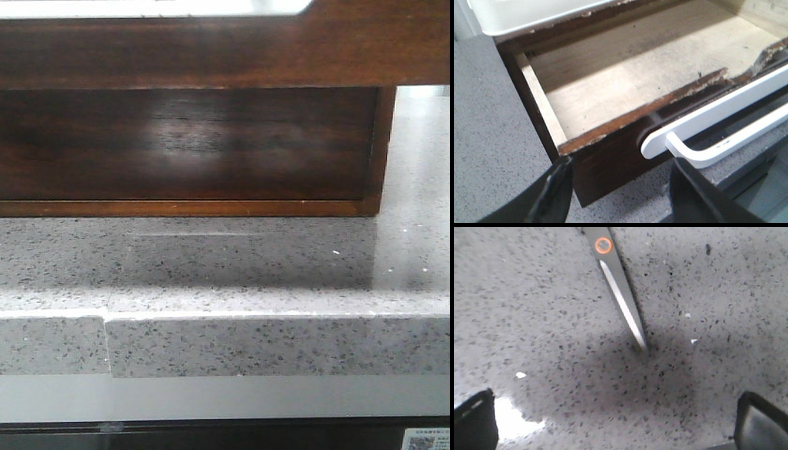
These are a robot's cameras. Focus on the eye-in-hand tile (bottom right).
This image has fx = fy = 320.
Say whether the scissors at (606, 261) is less than 0.2 metres from the pincer tips.
1. No
2. Yes
2
